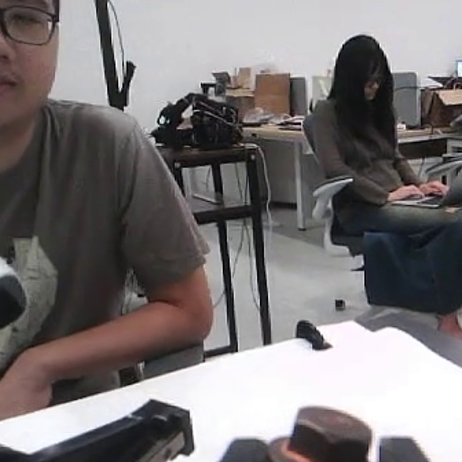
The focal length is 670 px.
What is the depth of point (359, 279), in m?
3.54
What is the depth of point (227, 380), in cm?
74.5
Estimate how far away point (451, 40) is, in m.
4.89
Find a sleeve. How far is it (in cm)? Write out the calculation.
Pixel: (162, 244)
Edges: (119, 158), (179, 279)
Size in pixels = sqrt((179 - 119)^2 + (279 - 158)^2) = 135 px
Actual size: about 15.1 cm
Distance from the camera = focal length * actual size / size in pixels = 670 * 15.1 / 135 = 74.9 cm
